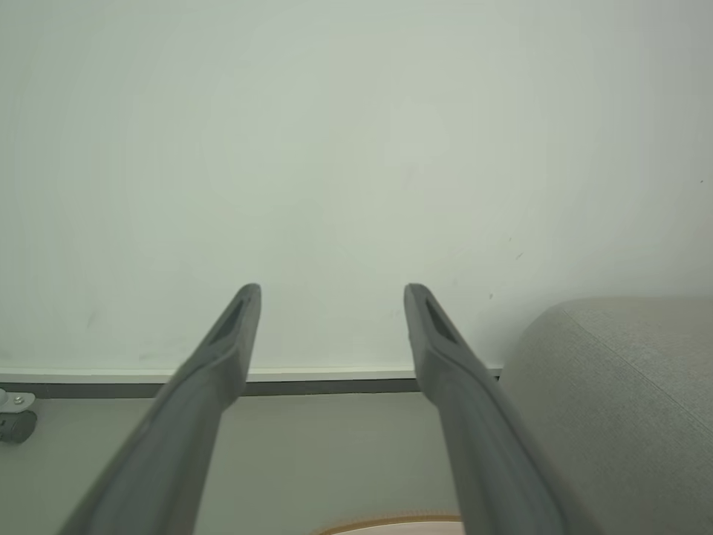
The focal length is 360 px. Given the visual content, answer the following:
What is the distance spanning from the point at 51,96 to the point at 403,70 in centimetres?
50.6

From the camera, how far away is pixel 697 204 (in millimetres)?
779

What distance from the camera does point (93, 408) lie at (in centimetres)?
64.6

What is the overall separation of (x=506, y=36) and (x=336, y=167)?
32.3cm

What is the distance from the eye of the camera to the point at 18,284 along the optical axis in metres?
0.551

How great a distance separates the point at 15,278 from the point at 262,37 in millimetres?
559

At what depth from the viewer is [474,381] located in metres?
0.085

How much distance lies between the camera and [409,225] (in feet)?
2.184

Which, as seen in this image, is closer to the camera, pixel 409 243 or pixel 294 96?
pixel 294 96

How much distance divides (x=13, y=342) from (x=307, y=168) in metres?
0.625

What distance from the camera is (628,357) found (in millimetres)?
514

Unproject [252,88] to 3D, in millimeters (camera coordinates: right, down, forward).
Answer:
(-150, -261, 519)

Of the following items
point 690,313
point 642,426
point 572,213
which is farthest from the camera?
point 572,213

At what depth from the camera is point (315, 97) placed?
1.784ft

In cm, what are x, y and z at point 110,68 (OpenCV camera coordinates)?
(-33.6, -27.4, 46.7)

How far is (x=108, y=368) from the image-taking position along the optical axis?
25.69 inches

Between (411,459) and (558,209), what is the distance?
560 mm

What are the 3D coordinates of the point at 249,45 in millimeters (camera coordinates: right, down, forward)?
(-148, -309, 495)

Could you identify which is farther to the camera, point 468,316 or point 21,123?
point 468,316

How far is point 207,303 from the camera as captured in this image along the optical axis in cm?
64.3

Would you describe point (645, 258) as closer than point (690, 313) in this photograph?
No

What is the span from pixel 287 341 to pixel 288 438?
18.8 centimetres

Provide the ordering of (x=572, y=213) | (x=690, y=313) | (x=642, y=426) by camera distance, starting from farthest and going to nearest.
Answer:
(x=572, y=213)
(x=690, y=313)
(x=642, y=426)
